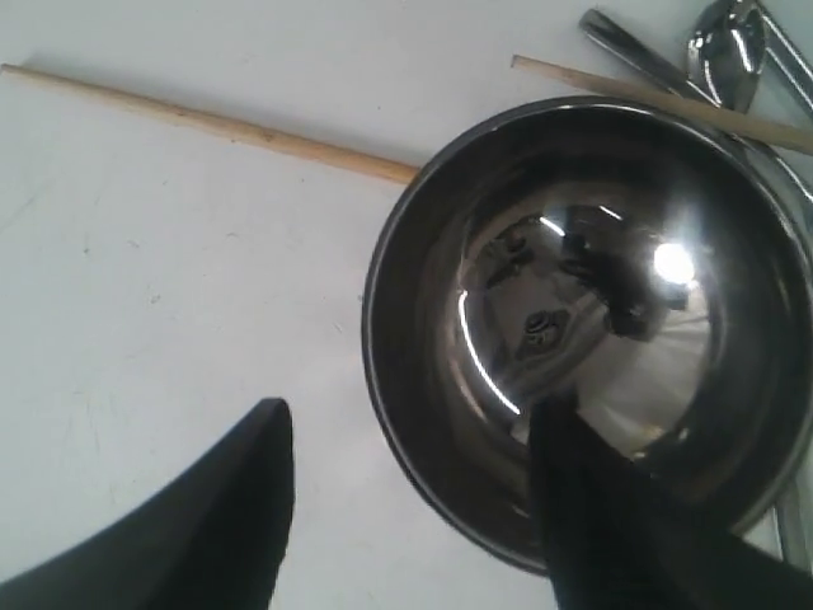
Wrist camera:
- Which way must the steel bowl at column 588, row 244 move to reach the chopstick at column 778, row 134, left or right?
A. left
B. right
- B
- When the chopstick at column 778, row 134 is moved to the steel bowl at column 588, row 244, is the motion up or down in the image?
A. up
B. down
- B
